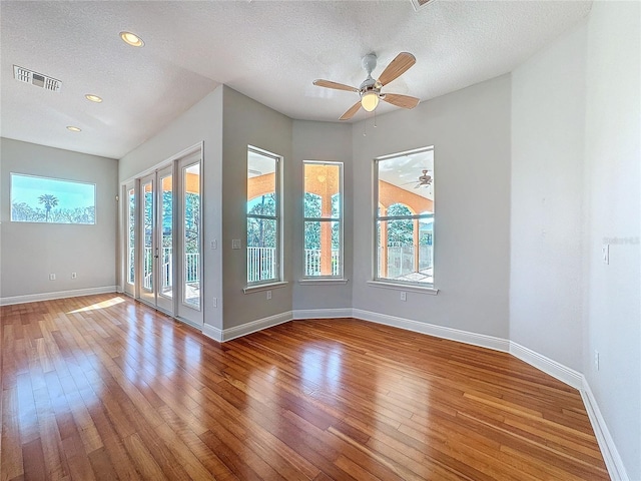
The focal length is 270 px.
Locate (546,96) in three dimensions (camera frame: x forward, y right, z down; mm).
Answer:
(2516, 2097, -1334)

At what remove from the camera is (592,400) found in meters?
1.90

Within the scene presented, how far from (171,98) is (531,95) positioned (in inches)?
159

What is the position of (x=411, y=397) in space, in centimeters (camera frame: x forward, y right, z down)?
(205, 69, 119)

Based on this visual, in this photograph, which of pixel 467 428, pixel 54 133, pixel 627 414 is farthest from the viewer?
pixel 54 133

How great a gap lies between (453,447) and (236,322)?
8.24ft

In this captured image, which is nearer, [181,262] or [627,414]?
[627,414]

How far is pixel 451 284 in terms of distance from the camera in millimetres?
3268

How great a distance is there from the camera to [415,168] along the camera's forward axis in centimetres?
365

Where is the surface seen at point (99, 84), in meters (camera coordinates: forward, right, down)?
(3.12, -2.54, -1.79)

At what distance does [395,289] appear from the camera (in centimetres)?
371

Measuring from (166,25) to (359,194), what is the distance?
281 centimetres

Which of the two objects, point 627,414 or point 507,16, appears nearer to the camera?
point 627,414

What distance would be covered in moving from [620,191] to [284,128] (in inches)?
140

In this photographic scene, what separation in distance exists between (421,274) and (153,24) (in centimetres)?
374

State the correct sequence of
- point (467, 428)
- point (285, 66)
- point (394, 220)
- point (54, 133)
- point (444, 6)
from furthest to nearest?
point (54, 133) > point (394, 220) > point (285, 66) > point (444, 6) > point (467, 428)

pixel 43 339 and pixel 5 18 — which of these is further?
pixel 43 339

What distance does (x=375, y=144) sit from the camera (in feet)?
12.9

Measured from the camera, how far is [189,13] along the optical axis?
2.12 meters

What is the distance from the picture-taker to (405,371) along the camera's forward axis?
8.05ft

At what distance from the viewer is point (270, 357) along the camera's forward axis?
275 cm

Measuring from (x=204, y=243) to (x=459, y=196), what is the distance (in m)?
3.18

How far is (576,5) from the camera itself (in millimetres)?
2057
